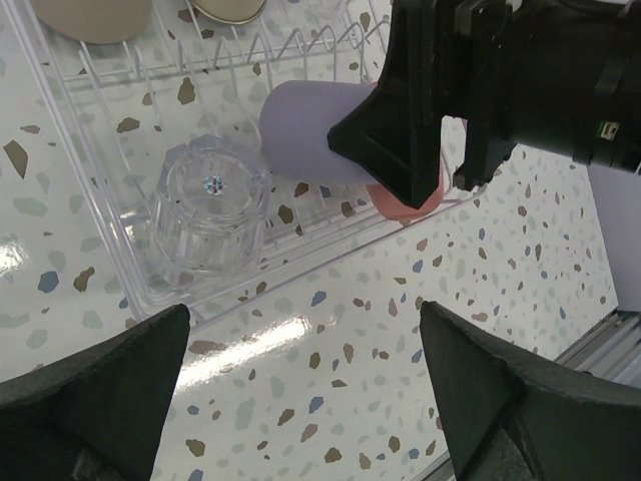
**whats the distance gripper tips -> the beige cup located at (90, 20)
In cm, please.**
It's 27.7cm.

